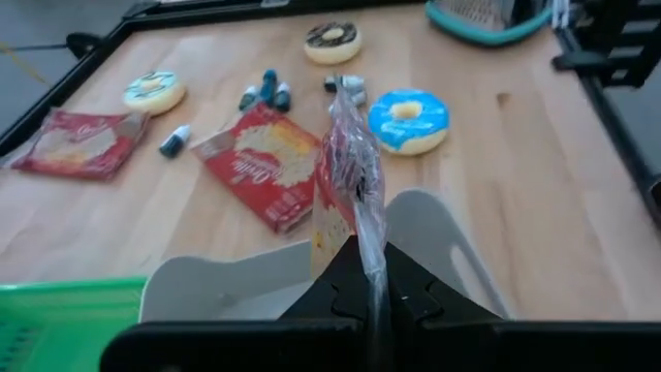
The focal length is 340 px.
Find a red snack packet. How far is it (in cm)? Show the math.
Position in the image: (258, 155)
Opposite edges: (236, 194), (300, 128)
Apparent size = √((300 - 236)² + (194 - 128)²) = 92 px
Real size ≈ 10.1 cm
Depth = focal length · real size / apparent size = 340 · 10.1 / 92 = 37.3 cm
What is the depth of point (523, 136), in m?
0.34
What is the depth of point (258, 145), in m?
0.37
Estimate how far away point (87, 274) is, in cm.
31.4
